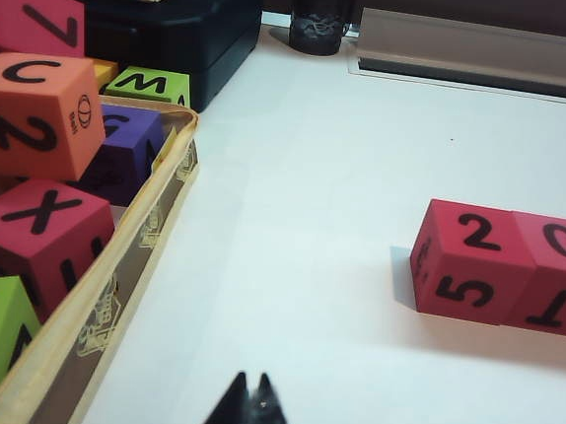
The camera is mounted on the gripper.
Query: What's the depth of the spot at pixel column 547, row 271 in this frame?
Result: 0.240 m
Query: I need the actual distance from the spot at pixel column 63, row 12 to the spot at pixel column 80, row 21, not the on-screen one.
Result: 0.011 m
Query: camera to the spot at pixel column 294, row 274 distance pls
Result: 0.286 m
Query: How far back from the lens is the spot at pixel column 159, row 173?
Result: 0.281 m
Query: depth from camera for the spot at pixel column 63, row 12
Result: 0.286 m
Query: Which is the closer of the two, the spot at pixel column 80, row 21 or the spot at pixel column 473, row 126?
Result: The spot at pixel column 80, row 21
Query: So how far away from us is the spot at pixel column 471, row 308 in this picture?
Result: 0.263 m
